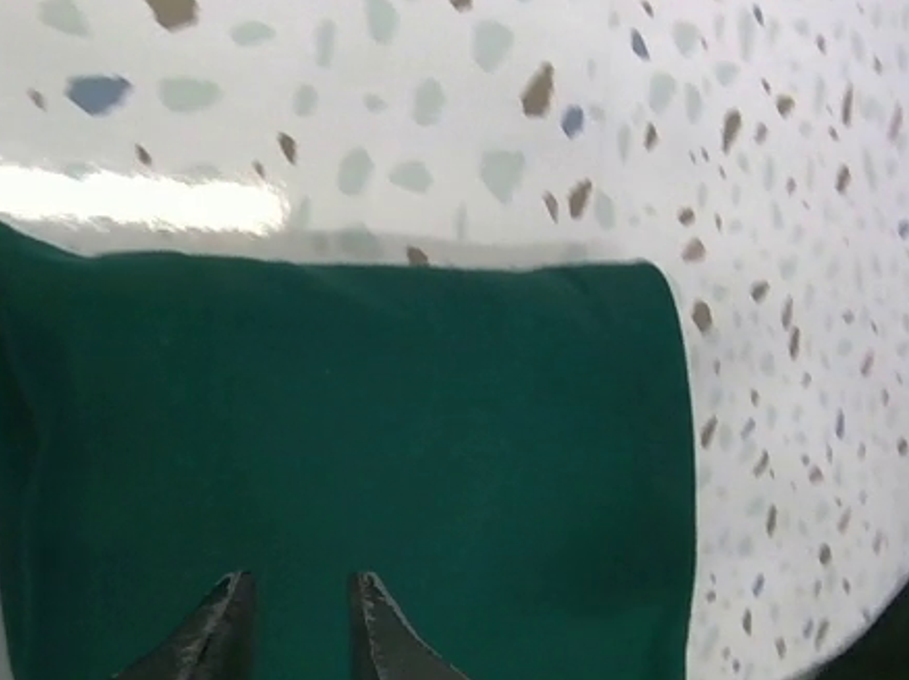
### Where does the green cloth at [470, 438] sit, left or right, with respect to the gripper?
(a) left
(b) right
(b) right

### What is the projected distance from the fingertips to the green cloth at [470, 438] along the approach direction?
(a) 224 mm
(b) 155 mm
(c) 108 mm
(c) 108 mm

